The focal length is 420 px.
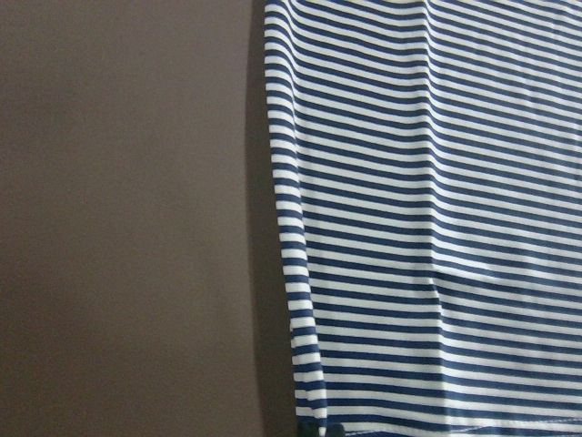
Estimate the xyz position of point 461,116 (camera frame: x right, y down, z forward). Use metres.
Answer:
(0.097, -0.060, 0.241)

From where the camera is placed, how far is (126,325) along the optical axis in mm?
164

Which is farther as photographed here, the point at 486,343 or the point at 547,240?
the point at 547,240

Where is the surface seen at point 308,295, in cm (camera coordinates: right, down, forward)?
(0.7, 3.2, 18.0)

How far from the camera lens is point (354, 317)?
19.7cm

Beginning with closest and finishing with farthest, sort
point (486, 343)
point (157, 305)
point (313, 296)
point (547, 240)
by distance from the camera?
1. point (157, 305)
2. point (313, 296)
3. point (486, 343)
4. point (547, 240)

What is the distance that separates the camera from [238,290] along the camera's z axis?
176mm

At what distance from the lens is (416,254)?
212 millimetres

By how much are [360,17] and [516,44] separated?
10.6cm

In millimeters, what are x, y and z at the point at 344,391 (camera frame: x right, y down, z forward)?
(23, 75, 187)

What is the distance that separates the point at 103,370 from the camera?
0.522 ft

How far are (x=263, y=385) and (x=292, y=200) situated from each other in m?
0.078

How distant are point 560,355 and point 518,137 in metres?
0.124

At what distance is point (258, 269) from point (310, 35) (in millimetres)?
126

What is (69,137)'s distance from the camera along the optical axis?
0.171 metres

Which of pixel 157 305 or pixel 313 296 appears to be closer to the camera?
pixel 157 305

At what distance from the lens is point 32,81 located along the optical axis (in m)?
0.172

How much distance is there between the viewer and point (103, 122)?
176mm

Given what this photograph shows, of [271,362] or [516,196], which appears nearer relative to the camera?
[271,362]

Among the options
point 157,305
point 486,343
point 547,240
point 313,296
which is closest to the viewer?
point 157,305

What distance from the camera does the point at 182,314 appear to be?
0.169 meters

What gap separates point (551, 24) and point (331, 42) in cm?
15.9

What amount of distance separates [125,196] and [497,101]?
0.703ft
